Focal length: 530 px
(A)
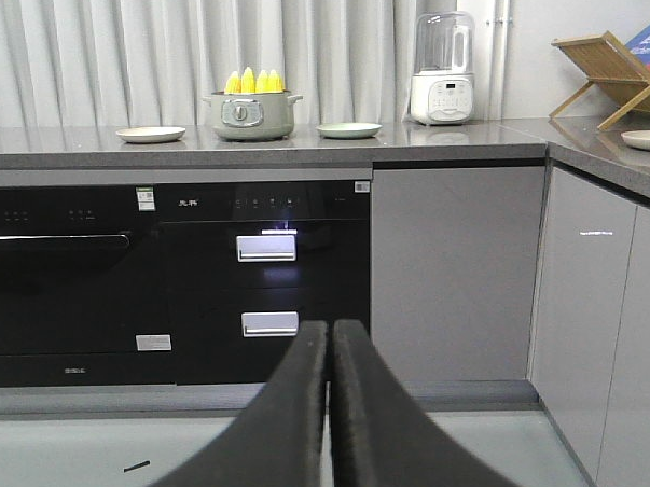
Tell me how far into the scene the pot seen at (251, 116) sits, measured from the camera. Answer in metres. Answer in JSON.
{"estimate_m": 1.48}
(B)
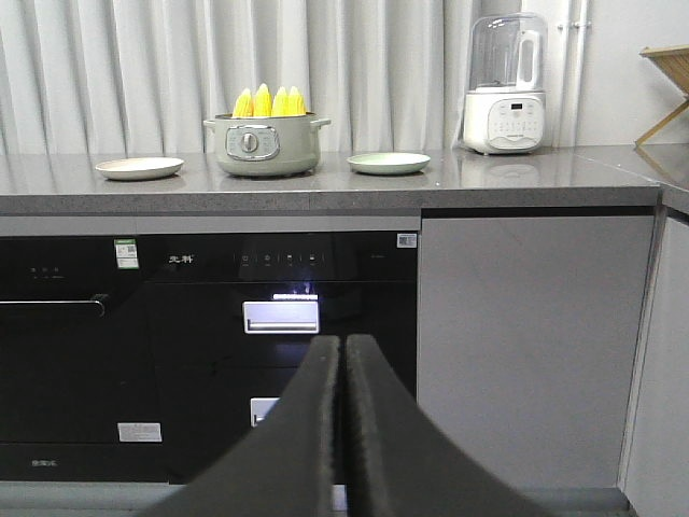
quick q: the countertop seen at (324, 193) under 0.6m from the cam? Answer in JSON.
{"estimate": false}
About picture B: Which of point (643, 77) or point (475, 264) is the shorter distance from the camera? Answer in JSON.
{"estimate": "point (475, 264)"}
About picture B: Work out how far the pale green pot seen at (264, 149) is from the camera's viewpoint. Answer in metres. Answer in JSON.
{"estimate_m": 1.19}
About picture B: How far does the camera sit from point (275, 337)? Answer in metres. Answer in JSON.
{"estimate_m": 1.16}
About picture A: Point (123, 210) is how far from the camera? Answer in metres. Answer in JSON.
{"estimate_m": 1.46}
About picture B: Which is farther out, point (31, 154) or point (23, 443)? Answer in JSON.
{"estimate": "point (31, 154)"}
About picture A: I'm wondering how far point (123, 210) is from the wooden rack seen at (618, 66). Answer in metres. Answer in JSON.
{"estimate_m": 1.47}
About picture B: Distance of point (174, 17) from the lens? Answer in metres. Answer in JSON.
{"estimate_m": 1.57}
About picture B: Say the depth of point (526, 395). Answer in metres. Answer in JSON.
{"estimate_m": 1.17}
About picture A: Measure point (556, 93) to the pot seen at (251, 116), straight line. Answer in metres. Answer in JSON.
{"estimate_m": 1.17}
